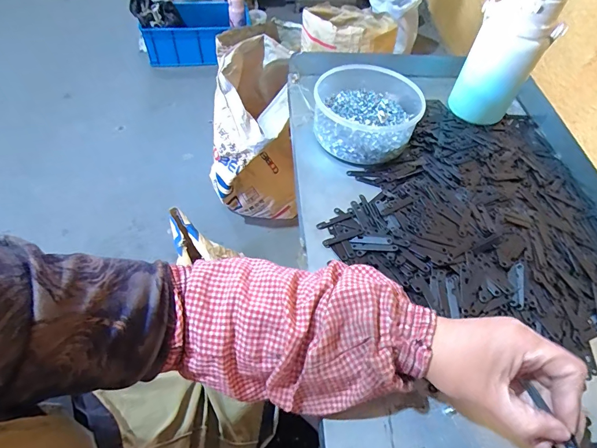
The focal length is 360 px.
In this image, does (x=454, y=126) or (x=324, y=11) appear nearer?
(x=454, y=126)

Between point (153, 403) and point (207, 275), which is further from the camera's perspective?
point (153, 403)

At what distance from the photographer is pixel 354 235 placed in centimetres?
42.9

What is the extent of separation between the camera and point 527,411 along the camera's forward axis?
0.814ft

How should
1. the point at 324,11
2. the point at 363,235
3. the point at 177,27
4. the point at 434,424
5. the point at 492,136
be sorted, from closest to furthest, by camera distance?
the point at 434,424
the point at 363,235
the point at 492,136
the point at 324,11
the point at 177,27

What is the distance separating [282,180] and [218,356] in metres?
1.153

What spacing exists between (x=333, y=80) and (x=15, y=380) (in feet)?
1.588

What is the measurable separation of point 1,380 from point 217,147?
0.981m

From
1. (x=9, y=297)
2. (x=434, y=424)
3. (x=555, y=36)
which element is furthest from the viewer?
(x=555, y=36)

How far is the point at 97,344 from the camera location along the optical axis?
0.250 metres

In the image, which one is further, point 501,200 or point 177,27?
point 177,27

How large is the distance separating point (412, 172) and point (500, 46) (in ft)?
0.685

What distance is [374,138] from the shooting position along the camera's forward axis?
1.596 ft

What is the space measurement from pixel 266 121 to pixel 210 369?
2.944 feet

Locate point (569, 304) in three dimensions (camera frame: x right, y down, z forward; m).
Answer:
(0.291, 0.087, 0.387)

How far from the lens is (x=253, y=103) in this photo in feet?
3.964

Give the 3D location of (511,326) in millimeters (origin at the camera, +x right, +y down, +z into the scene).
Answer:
(156, 75, 264)

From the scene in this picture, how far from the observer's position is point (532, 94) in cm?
59.8

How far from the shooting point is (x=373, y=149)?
0.481 m

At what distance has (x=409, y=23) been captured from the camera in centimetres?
193.0

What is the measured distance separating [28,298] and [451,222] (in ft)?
1.330

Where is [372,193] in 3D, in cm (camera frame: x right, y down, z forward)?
(9.7, -4.0, 47.1)

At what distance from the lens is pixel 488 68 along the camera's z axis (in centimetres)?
51.8
